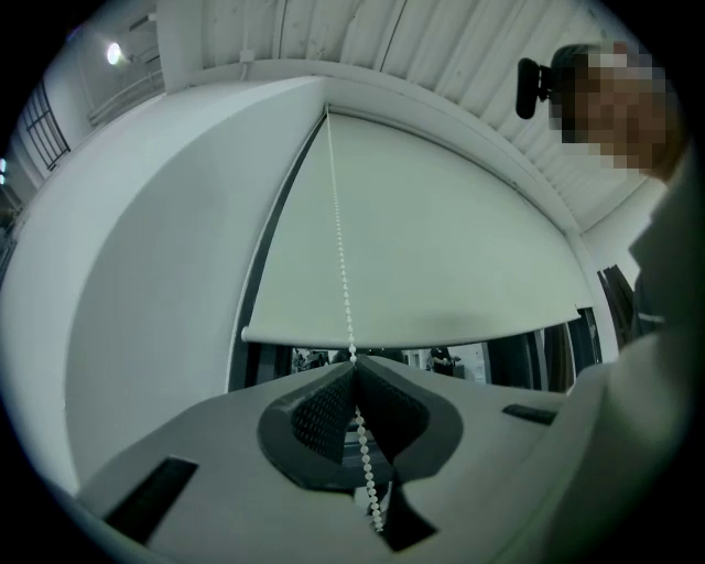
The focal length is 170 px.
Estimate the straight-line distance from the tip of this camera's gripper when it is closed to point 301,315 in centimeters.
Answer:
16.9

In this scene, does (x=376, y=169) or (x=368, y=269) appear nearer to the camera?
(x=368, y=269)

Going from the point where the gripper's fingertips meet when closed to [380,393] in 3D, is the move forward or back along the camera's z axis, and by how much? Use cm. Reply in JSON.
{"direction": "back", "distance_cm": 3.2}

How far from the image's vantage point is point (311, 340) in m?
0.236

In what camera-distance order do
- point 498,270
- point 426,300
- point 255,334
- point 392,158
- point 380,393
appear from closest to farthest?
point 380,393, point 255,334, point 426,300, point 498,270, point 392,158

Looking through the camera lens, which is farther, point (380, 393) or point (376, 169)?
point (376, 169)

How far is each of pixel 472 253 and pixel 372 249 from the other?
283 millimetres

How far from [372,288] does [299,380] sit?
0.703ft

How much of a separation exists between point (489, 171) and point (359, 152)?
3.753ft

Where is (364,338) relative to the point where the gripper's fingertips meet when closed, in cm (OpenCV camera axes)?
(0.8, 3.3, 12.8)

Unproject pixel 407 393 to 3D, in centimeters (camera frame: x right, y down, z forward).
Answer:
(2.4, 5.1, 6.4)

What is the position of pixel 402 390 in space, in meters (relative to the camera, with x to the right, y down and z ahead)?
(0.023, 0.051, 0.067)

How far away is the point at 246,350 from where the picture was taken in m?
0.226

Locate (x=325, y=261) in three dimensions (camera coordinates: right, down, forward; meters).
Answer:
(-0.050, -0.035, 0.293)

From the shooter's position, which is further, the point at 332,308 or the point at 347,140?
the point at 347,140

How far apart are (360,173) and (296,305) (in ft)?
1.343

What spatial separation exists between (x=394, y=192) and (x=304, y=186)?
241mm

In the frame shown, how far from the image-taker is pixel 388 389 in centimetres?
7.4

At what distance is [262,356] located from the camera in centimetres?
25.2

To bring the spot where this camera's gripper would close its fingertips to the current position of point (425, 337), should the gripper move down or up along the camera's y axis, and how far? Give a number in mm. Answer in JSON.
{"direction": "down", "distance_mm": 42}

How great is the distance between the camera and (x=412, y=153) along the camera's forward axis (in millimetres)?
608

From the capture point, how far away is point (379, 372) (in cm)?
8.4

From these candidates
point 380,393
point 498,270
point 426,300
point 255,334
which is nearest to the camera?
point 380,393

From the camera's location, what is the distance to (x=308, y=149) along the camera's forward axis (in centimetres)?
45.2

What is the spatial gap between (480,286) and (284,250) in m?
0.437

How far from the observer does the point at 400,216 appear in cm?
37.6

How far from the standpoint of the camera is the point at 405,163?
533 mm
